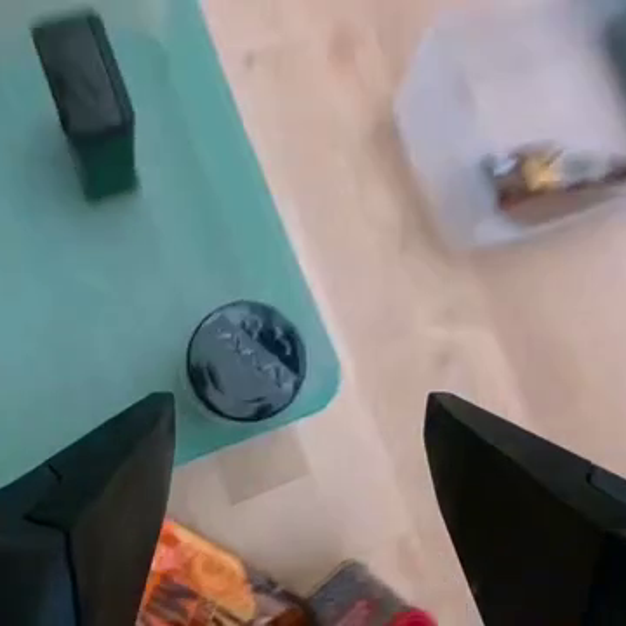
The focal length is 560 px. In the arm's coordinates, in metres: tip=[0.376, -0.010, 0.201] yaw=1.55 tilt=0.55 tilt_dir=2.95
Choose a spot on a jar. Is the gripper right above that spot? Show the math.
Jar: at (244, 362)
Where the gripper would land: (248, 415)
Offset right in the picture ≈ -0.002 m
Offset up in the picture ≈ 0.019 m
Picture right, in the arm's axes = (cos(yaw), sin(yaw)) = (cos(1.55), sin(1.55)) = (0.021, 1.000)
Picture up, in the arm's axes = (-sin(yaw), cos(yaw)) = (-1.000, 0.021)
Move = offset right * picture right + offset up * picture up = -0.002 * (0.021, 1.000) + 0.019 * (-1.000, 0.021) = (-0.019, -0.002) m
New position = tip + move = (0.376, -0.010) + (-0.019, -0.002) = (0.357, -0.012) m
Distance to move = sqrt((-0.019)^2 + (-0.002)^2) = 0.019 m
Lined up (within 0.02 m)? 0.019 < 0.02, so yes
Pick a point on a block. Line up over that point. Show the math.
Block: at (86, 101)
Where the gripper would land: (248, 415)
Offset right in the picture ≈ -0.069 m
Offset up in the picture ≈ 0.132 m
Picture right, in the arm's axes = (cos(yaw), sin(yaw)) = (cos(1.55), sin(1.55)) = (0.021, 1.000)
Picture up, in the arm's axes = (-sin(yaw), cos(yaw)) = (-1.000, 0.021)
Move = offset right * picture right + offset up * picture up = -0.069 * (0.021, 1.000) + 0.132 * (-1.000, 0.021) = (-0.133, -0.066) m
New position = tip + move = (0.376, -0.010) + (-0.133, -0.066) = (0.243, -0.076) m
Distance to move = sqrt((-0.133)^2 + (-0.066)^2) = 0.148 m
Lined up before moving (within 0.02 m)? 0.148 >= 0.02, so no
